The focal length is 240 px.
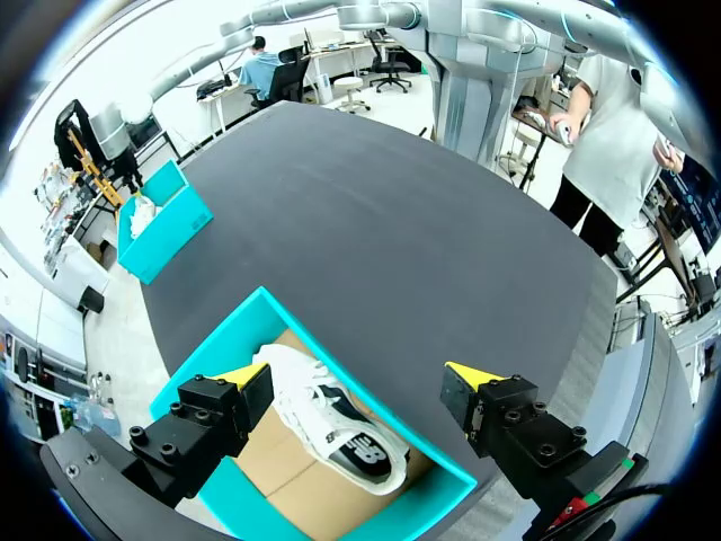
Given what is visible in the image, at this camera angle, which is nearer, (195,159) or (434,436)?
(434,436)

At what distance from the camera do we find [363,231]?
50.6 cm

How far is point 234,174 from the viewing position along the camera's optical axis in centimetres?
68.6

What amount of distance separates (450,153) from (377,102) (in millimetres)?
2643

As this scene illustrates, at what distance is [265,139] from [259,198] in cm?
39.4

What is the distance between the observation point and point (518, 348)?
0.357m

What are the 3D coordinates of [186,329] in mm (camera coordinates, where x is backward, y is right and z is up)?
(-431, -394, -122)

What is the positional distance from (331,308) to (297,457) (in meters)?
0.278

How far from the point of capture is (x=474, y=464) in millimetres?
270

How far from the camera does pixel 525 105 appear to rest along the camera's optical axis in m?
0.930

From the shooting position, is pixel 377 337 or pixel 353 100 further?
pixel 353 100

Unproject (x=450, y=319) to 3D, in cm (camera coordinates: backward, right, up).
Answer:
(-40.0, 16.3, -7.7)

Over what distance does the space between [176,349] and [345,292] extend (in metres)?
0.418

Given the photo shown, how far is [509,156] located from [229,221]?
2268 millimetres

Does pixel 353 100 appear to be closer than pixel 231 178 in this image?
No

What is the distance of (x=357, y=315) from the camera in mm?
420

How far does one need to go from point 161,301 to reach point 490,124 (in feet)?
4.267

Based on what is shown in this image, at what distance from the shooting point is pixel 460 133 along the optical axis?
0.804 m

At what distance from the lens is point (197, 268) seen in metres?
0.507

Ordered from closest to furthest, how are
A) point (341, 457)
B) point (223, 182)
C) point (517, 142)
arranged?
point (341, 457), point (223, 182), point (517, 142)

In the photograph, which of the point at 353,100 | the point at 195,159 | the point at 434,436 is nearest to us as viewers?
the point at 434,436

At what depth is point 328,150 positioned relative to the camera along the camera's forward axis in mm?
679

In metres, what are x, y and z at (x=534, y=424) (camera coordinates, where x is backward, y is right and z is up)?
(-0.048, 0.054, -0.046)
